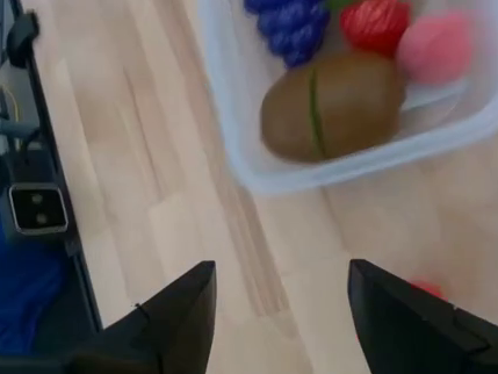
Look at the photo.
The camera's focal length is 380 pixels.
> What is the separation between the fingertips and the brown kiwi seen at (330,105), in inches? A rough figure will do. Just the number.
3
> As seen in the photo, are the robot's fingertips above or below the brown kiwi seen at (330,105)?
below
